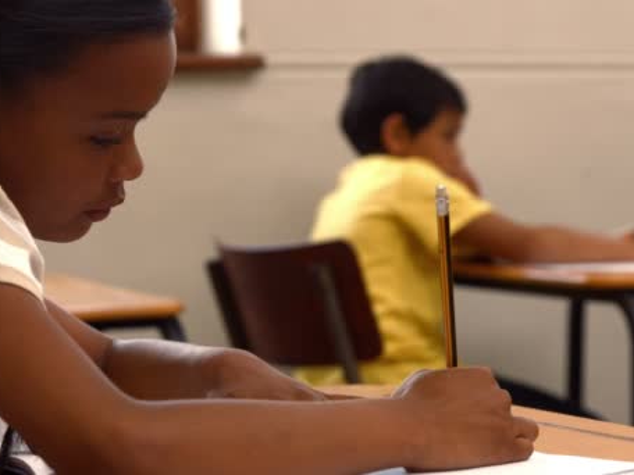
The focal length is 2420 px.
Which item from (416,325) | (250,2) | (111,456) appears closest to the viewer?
(111,456)

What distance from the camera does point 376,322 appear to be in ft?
15.2

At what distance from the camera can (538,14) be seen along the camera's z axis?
6.90 meters

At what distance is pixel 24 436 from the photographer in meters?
1.53

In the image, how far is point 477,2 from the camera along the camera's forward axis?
6746mm

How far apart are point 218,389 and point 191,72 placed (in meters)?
3.99

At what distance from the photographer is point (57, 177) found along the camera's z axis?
182cm

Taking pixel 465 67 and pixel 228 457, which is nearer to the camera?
pixel 228 457

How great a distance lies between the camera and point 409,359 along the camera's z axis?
5073mm

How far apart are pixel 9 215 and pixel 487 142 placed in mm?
5222

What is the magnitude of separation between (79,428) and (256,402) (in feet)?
0.55

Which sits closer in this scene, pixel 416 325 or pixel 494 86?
pixel 416 325

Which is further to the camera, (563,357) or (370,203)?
(563,357)

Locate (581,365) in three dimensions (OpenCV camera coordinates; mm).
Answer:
(708, 344, 6469)

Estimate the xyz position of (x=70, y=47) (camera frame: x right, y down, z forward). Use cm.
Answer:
(-18, -14, 175)

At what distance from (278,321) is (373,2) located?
205 cm

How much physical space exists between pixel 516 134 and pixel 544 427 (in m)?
4.76

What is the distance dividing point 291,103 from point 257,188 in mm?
239

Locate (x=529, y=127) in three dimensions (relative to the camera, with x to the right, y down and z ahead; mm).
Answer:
(603, -314, 6883)

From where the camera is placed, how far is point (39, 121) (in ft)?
5.84

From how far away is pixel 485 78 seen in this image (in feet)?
22.2

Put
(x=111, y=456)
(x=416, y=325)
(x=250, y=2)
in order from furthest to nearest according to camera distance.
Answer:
(x=250, y=2)
(x=416, y=325)
(x=111, y=456)

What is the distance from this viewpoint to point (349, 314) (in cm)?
458
